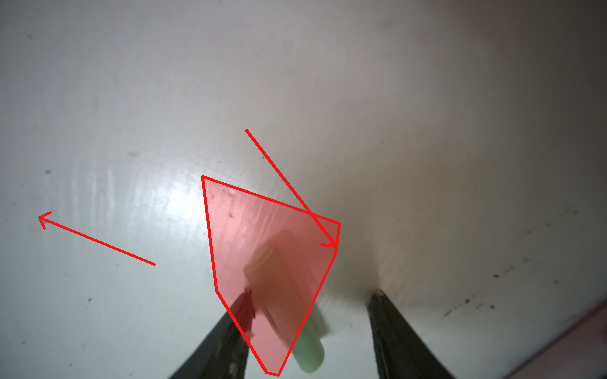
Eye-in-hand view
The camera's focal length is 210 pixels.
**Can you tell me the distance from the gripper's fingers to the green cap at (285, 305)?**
1.3 centimeters.

